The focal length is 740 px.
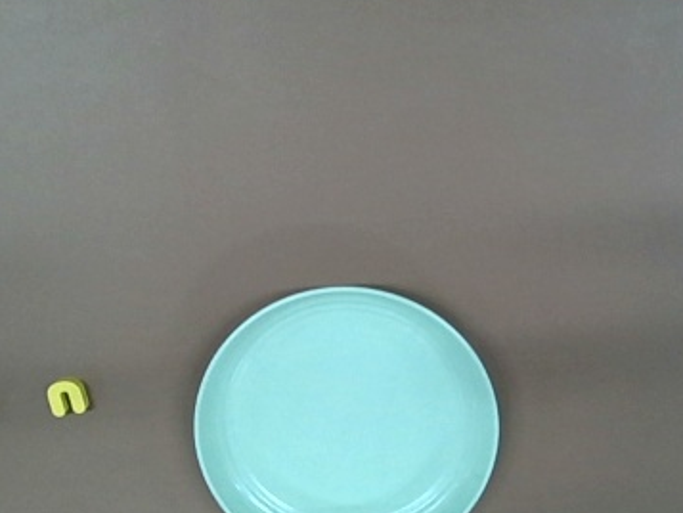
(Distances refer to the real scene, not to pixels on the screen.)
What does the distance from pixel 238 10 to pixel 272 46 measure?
3.0 centimetres

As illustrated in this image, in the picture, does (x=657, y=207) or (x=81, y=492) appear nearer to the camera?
(x=657, y=207)

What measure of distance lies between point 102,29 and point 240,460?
0.955 ft

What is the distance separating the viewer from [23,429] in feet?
1.688

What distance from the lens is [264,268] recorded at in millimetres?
486

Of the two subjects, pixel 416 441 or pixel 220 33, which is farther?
pixel 416 441

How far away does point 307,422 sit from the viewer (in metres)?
0.499

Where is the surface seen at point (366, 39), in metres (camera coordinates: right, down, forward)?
(0.015, -0.132, 0.456)

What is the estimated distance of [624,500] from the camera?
0.504 meters

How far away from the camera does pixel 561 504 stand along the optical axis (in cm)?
50.7

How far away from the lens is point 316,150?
18.50 inches

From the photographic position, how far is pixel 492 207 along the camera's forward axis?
1.548ft

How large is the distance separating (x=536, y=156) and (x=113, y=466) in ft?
1.164

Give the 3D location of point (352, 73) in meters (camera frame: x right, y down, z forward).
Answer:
(0.007, -0.112, 0.460)

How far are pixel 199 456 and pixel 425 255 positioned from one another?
0.651 feet

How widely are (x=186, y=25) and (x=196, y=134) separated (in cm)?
6.6

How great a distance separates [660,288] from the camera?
1.563 ft

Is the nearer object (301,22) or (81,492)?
(301,22)

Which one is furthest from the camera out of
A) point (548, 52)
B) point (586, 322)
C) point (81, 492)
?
point (81, 492)

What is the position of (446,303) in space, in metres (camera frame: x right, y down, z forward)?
(0.069, 0.031, 0.485)

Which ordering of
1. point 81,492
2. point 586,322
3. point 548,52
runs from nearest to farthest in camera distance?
point 548,52 → point 586,322 → point 81,492

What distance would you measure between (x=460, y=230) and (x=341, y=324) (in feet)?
0.321

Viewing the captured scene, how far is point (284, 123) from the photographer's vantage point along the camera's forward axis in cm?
46.8
